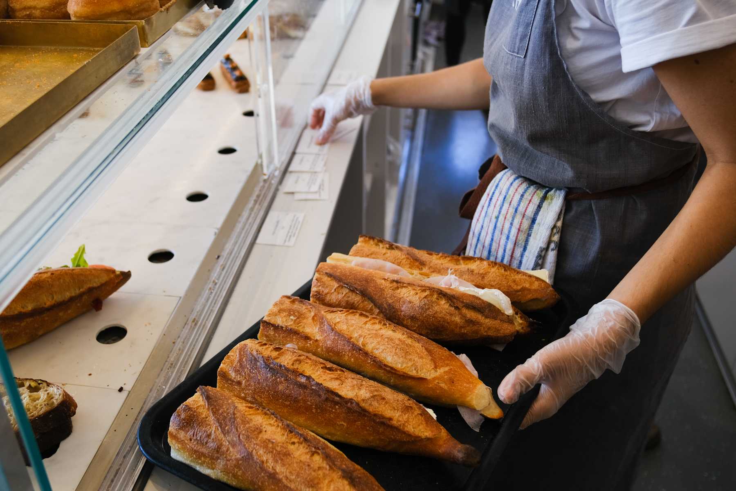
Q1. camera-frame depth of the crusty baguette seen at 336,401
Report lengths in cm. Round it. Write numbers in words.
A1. seventy-nine centimetres

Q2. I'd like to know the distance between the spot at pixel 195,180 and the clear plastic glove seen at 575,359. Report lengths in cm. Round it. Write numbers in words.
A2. sixty-three centimetres

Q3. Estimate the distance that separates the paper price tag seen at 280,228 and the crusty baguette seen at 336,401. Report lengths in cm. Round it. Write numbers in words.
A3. forty-six centimetres

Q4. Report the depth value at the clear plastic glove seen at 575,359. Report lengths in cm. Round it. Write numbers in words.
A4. eighty-nine centimetres

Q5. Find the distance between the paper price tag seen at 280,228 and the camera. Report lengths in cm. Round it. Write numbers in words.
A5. one hundred twenty-one centimetres

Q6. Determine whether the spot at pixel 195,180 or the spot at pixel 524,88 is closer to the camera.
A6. the spot at pixel 524,88

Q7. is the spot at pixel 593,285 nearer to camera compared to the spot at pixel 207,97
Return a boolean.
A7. true

